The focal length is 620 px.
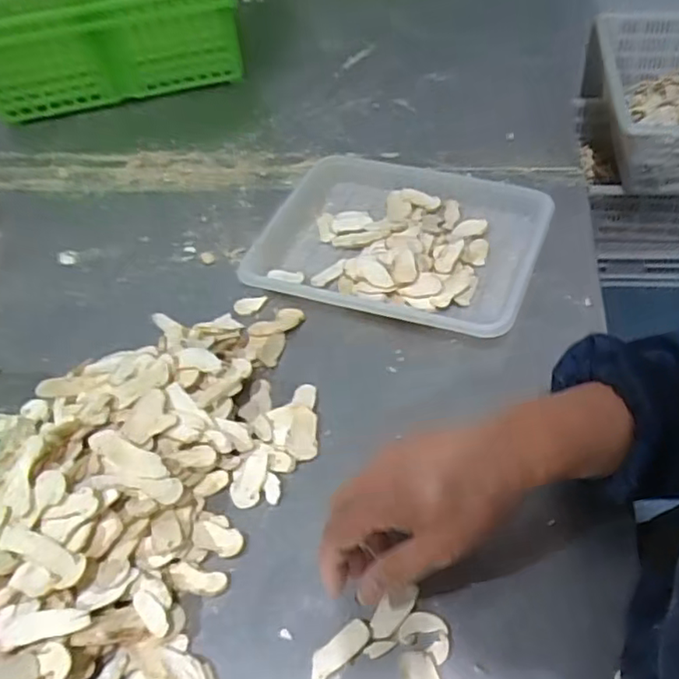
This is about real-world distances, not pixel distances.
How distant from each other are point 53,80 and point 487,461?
2.651 ft

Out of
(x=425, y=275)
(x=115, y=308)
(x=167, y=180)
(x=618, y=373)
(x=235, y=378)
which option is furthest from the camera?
(x=167, y=180)

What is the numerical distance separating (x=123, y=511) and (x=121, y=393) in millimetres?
105

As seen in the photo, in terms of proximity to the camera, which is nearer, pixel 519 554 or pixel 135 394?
pixel 519 554

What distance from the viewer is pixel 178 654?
0.395m

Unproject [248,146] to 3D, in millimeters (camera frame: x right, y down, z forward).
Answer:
(-106, -234, 810)

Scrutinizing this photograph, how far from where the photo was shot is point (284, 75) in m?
0.936

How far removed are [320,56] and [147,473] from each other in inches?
30.75

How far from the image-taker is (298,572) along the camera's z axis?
425mm

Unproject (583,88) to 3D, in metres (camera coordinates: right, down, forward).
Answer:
(0.655, -0.667, 1.633)

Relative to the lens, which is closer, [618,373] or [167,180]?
[618,373]

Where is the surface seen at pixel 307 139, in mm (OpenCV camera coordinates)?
(-34, -243, 799)

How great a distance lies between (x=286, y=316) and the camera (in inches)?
23.07

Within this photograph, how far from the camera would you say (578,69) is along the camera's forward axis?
5.232ft

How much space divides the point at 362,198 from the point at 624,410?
0.432m

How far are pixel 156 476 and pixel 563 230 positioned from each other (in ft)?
1.431

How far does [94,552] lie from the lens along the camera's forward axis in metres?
0.427

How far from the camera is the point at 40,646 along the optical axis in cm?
38.0

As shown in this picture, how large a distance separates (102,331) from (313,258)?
0.209 meters

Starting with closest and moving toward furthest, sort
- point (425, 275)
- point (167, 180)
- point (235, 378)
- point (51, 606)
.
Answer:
1. point (51, 606)
2. point (235, 378)
3. point (425, 275)
4. point (167, 180)

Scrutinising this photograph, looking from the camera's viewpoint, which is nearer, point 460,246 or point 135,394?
point 135,394

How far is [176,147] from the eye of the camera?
2.724ft

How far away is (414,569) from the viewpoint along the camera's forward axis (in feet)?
1.163
